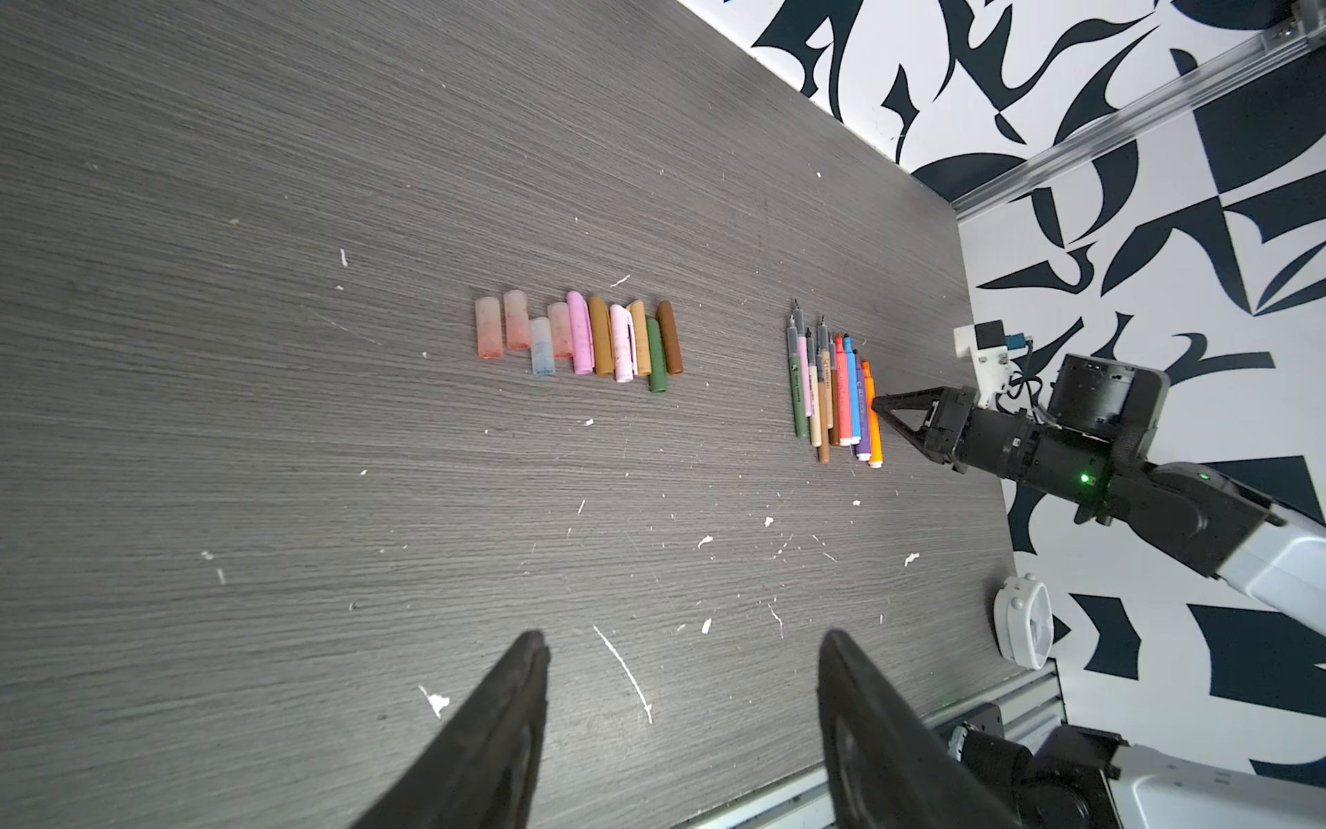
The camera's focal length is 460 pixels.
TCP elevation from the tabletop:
23 cm
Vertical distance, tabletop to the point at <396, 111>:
0 cm
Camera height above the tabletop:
32 cm
